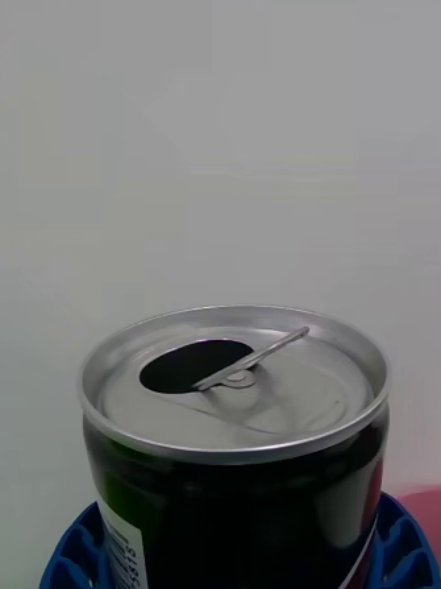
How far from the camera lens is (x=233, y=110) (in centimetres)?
23.8

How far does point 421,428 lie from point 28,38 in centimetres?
30.2

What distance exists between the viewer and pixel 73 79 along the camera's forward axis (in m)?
0.213

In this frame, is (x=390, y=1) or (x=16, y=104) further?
(x=390, y=1)

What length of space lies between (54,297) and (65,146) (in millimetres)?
63

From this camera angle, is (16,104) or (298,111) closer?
(16,104)

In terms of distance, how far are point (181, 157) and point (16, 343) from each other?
0.108 m

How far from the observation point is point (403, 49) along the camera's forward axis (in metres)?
0.261

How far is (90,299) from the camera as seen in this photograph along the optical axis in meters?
0.234

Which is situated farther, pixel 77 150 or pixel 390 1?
pixel 390 1

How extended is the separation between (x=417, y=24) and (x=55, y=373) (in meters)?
0.245

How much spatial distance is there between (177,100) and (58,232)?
76 millimetres

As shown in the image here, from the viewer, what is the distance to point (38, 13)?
205 millimetres

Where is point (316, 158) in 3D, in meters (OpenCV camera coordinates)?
(0.048, -0.067, 0.257)

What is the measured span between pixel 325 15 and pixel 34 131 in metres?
0.142

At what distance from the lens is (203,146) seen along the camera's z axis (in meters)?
0.237

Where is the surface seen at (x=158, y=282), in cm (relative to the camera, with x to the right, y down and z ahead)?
(-2.8, -0.5, 24.3)

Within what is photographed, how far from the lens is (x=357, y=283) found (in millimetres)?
282

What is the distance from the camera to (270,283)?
264 millimetres

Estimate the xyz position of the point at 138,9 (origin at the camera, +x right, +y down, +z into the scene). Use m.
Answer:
(-0.033, -0.114, 0.217)

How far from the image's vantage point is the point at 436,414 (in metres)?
0.330
